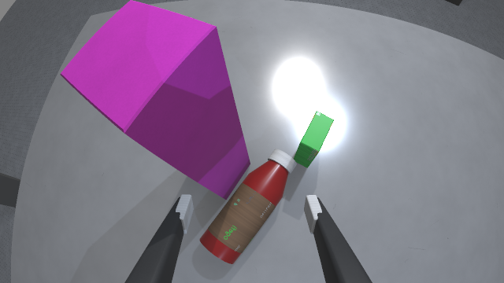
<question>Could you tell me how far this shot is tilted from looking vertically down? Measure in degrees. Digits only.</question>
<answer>20</answer>
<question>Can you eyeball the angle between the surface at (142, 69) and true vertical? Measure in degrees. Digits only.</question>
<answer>90</answer>
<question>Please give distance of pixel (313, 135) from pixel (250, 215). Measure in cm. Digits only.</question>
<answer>9.7</answer>
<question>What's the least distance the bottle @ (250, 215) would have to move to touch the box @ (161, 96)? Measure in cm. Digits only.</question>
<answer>0.7</answer>
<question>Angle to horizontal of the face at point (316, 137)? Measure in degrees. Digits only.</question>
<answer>0</answer>
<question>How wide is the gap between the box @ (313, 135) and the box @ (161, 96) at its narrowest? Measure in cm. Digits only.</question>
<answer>5.1</answer>
